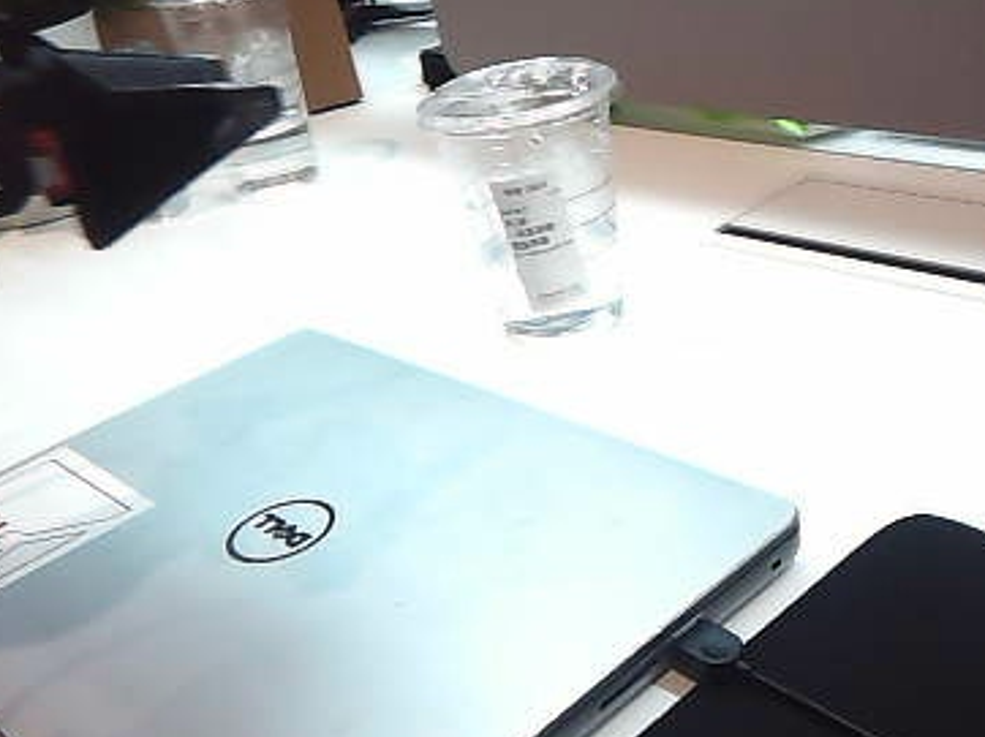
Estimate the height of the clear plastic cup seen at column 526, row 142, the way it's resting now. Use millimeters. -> I'd say 122 mm.
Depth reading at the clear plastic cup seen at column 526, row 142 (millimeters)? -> Around 560 mm.
